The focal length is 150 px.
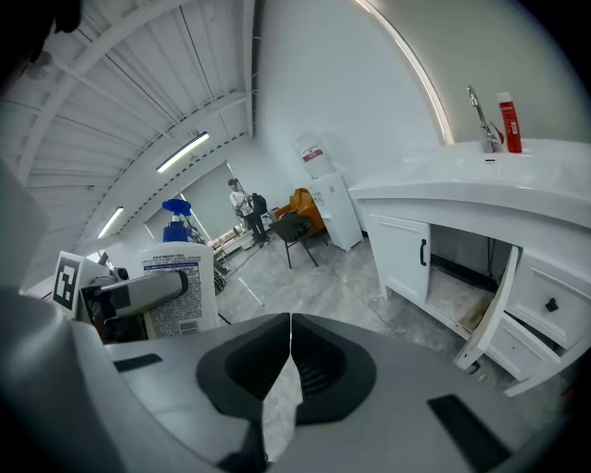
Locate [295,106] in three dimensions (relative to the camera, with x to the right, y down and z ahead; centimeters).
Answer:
(0.5, -155.3, 142.0)

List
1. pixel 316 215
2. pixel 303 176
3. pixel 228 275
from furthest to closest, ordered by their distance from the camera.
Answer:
pixel 228 275, pixel 303 176, pixel 316 215

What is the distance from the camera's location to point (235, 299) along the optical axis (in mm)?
1886

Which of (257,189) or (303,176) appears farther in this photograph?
(257,189)

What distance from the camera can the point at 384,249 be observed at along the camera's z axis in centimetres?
68.2

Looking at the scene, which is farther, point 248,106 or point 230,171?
point 230,171

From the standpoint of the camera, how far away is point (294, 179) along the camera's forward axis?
2.862m

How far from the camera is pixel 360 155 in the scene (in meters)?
1.087

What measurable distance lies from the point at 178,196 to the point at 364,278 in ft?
16.713

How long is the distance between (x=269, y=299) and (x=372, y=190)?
1484 millimetres

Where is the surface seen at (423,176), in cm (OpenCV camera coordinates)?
(40.4, -19.2, 35.7)

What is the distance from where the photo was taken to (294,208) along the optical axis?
9.511 ft

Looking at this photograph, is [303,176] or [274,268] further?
[303,176]

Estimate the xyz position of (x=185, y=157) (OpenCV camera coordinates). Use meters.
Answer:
(-2.846, -2.067, 3.001)

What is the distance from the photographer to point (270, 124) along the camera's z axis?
2.316m

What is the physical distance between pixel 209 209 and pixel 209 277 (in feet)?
15.199

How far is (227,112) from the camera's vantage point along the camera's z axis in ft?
7.633

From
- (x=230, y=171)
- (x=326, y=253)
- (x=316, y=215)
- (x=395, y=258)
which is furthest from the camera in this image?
(x=230, y=171)

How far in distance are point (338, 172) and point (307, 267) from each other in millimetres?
1162

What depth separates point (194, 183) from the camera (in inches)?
146.18

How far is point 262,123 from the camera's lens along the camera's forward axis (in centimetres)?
259.5

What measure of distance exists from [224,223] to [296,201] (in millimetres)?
2590

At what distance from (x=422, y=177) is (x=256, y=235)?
351.9cm
